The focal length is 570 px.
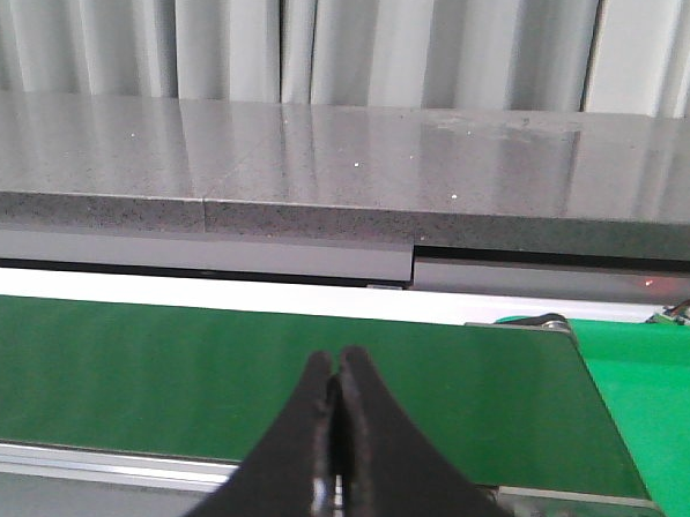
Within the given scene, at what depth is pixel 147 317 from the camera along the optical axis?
1.386 ft

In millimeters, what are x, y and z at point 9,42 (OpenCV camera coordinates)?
(-684, -442, 1142)

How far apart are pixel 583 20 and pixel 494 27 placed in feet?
0.51

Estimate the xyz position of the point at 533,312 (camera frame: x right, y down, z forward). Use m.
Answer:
(0.191, 0.054, 0.586)

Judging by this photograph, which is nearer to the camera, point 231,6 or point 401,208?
point 401,208

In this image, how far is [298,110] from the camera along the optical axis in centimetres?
104.3

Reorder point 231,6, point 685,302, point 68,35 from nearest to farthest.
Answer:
point 685,302 → point 231,6 → point 68,35

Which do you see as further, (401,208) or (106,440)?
(401,208)

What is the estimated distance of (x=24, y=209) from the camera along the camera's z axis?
60.3 centimetres

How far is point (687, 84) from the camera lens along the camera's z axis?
3.459 ft

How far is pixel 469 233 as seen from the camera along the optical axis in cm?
58.0

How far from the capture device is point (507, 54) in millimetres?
1029

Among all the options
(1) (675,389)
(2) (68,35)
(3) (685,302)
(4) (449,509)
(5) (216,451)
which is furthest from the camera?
(2) (68,35)

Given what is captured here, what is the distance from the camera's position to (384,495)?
0.07 m

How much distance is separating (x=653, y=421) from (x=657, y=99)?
832mm

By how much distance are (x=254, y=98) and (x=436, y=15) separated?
379 mm

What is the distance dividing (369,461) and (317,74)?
108.5cm

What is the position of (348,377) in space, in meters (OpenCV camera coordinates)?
(0.001, 0.021, 0.099)

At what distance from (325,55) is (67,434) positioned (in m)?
0.91

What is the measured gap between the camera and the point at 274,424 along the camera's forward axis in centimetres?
8.5

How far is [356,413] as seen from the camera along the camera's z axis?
8.8 centimetres

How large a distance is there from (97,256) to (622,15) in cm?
96.2

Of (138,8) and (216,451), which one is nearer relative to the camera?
(216,451)
